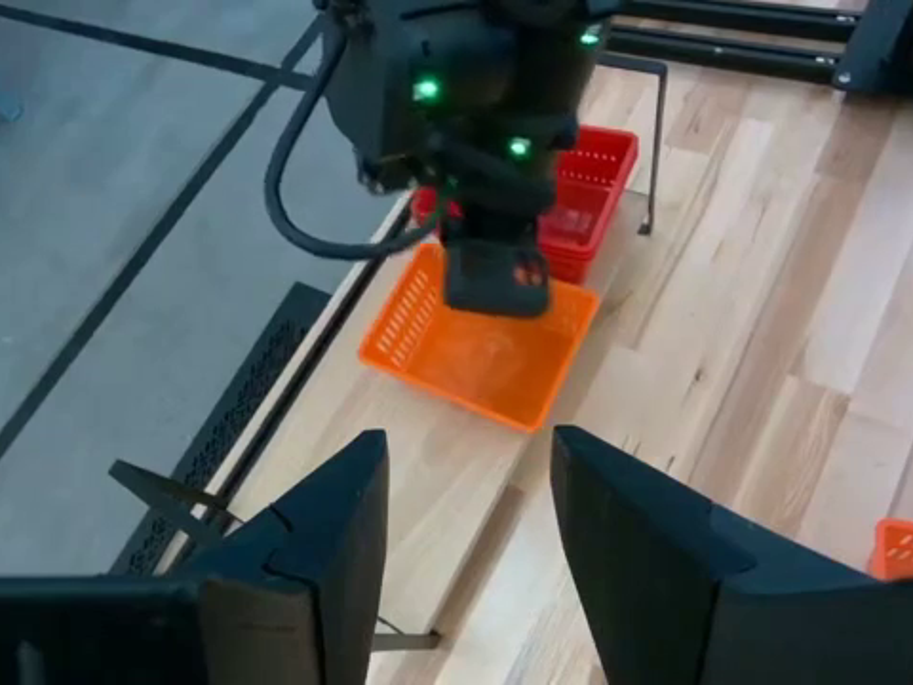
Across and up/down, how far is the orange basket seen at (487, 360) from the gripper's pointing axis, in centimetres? 5.1 cm to the right, then 12.7 cm down
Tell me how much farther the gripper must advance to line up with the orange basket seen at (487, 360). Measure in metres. 0.379 m
